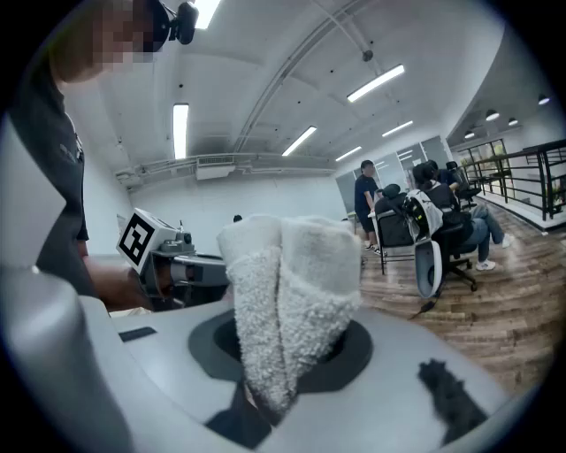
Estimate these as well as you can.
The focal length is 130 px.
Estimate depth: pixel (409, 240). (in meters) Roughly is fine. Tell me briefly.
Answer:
Around 1.2 metres.
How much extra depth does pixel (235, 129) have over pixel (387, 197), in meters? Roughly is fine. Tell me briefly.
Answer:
1.4 metres farther.
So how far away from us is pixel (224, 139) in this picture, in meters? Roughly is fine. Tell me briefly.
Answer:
About 2.7 metres from the camera.
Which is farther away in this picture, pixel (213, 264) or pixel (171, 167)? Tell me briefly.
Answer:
pixel (171, 167)
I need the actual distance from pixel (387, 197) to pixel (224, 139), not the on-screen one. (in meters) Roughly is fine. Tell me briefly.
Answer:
Around 3.5 metres.
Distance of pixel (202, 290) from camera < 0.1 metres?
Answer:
Nope.
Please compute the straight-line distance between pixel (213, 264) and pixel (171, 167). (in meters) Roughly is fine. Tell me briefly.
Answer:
approx 3.6 metres
